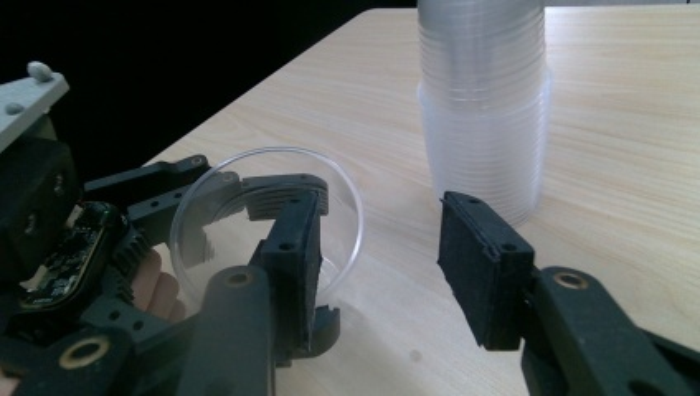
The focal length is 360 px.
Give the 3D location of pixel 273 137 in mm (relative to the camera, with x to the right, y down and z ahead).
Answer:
(-85, -67, 402)

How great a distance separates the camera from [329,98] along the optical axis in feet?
1.416

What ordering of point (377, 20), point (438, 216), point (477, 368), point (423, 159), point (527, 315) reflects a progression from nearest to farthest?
point (527, 315) → point (477, 368) → point (438, 216) → point (423, 159) → point (377, 20)

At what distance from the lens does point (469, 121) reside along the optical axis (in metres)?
0.185

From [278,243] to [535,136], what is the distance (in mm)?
172

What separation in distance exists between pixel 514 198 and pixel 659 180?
100mm

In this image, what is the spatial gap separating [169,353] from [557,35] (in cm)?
46.3

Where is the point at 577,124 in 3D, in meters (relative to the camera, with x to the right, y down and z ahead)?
(0.182, -0.058, 0.284)

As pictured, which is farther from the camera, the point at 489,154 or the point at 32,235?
the point at 489,154

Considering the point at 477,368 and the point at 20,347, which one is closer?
the point at 20,347

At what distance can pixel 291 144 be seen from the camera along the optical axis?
15.10 inches

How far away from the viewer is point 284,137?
396 millimetres

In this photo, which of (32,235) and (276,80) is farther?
(276,80)

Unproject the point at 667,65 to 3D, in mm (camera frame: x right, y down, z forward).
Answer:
(271, -113, 304)

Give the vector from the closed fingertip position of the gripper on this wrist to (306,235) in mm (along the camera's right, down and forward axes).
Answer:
(-18, 2, -32)

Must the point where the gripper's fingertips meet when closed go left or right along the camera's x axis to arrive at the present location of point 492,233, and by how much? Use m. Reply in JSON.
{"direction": "right", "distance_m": 0.023}

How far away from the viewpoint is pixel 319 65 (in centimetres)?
50.8

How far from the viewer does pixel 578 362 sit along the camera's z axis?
0.052 m

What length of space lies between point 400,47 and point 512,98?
0.340 metres

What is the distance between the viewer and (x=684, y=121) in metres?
0.257

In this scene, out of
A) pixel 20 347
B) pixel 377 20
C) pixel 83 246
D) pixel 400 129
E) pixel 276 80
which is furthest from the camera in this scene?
pixel 377 20

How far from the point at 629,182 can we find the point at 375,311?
0.187 meters

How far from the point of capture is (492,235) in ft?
0.255

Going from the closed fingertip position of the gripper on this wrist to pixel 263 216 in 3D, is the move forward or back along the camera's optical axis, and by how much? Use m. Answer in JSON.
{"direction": "forward", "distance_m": 0.062}

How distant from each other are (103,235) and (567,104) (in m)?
0.340

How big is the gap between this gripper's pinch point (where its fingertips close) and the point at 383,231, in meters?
0.153

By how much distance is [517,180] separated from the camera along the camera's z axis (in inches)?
8.23
